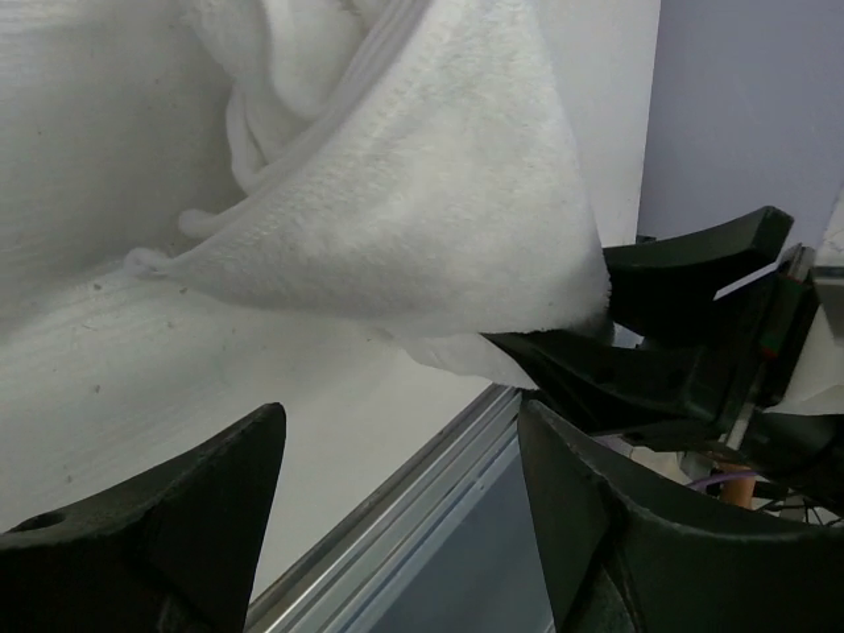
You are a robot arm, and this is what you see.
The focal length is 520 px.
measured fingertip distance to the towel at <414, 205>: 0.059 m.
